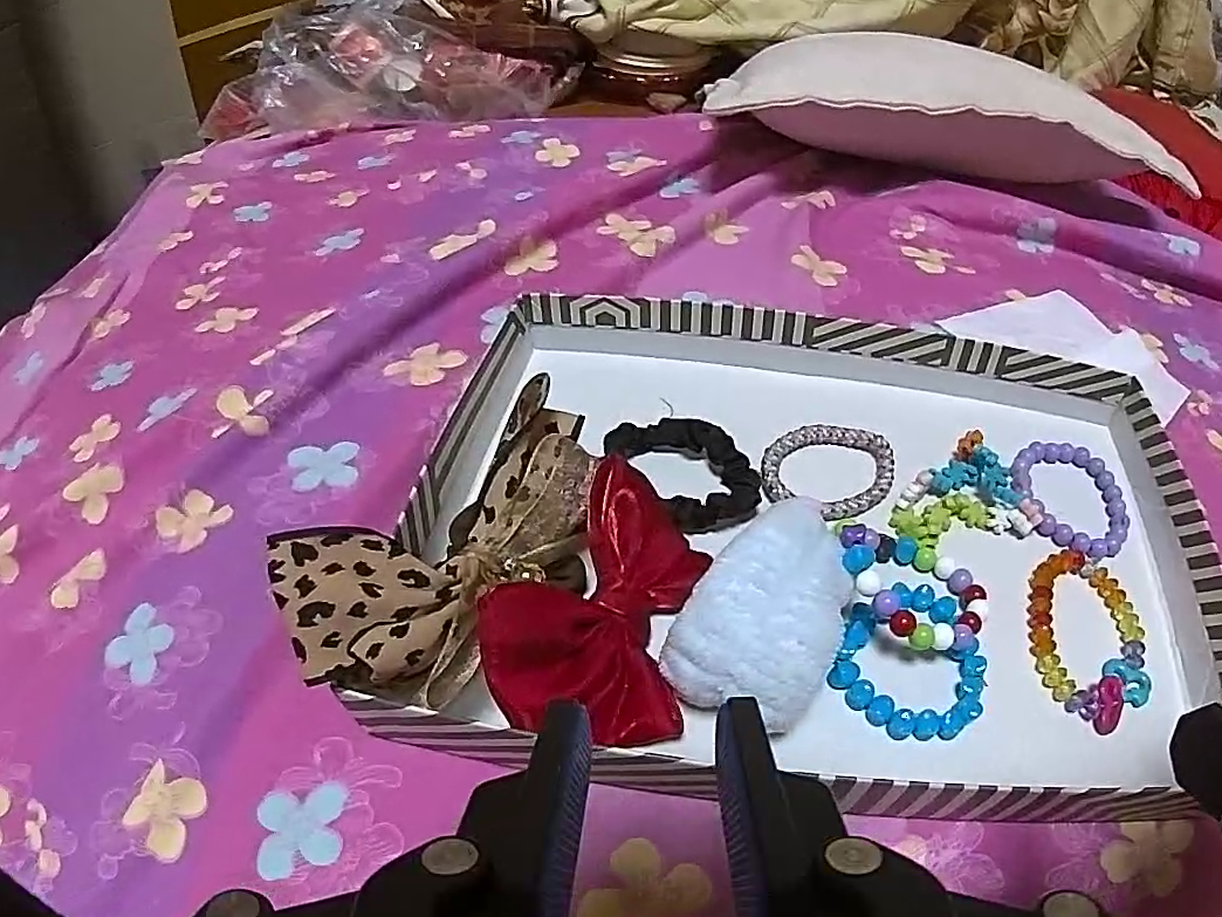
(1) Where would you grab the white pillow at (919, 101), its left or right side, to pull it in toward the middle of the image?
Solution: Left.
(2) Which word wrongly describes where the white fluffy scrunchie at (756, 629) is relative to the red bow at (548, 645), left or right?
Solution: Left.
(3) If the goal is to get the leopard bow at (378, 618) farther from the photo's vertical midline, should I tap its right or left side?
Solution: Right.
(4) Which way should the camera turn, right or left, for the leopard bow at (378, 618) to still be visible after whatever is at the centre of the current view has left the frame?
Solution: Left.
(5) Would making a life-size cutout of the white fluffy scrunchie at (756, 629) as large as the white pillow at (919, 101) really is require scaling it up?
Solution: Yes.
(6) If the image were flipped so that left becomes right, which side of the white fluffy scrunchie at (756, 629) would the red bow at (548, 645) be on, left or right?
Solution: Right.
